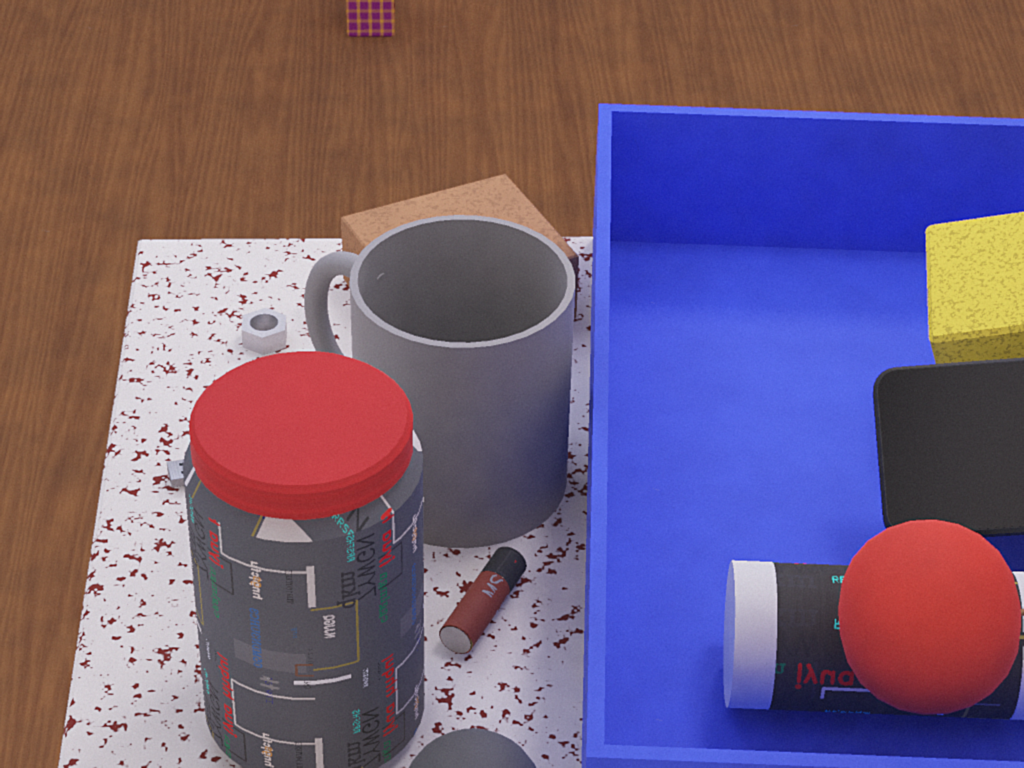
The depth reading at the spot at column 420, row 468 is 79.5 cm.
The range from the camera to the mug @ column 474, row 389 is 89.6 cm.
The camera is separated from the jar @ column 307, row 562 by 77.2 cm.
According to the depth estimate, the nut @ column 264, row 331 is 104.0 cm from the camera.
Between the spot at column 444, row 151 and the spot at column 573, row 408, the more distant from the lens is the spot at column 444, row 151.
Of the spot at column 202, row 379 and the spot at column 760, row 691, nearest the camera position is the spot at column 760, row 691.
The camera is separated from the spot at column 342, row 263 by 95.0 cm.
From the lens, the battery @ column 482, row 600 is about 90.3 cm away.
